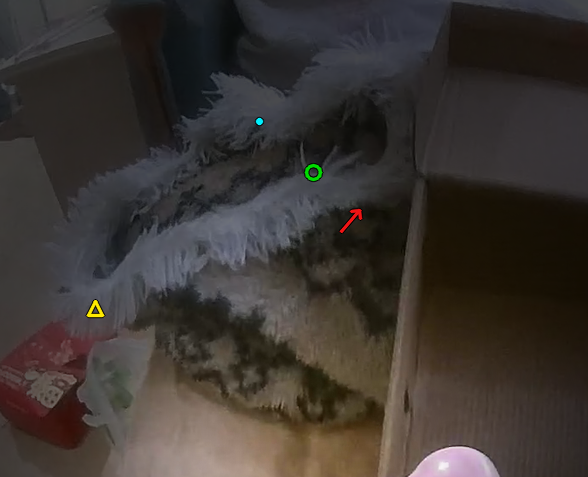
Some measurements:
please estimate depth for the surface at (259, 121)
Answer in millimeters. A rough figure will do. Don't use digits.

Three hundred sixty-one millimetres.

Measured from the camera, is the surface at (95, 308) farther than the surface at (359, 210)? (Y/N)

Y.

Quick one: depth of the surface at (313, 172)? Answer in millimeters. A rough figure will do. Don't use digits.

Three hundred ten millimetres.

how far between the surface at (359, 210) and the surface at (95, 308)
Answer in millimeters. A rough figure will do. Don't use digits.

One hundred eighty-six millimetres.

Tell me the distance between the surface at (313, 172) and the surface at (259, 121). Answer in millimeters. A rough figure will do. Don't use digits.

Seventy-six millimetres.

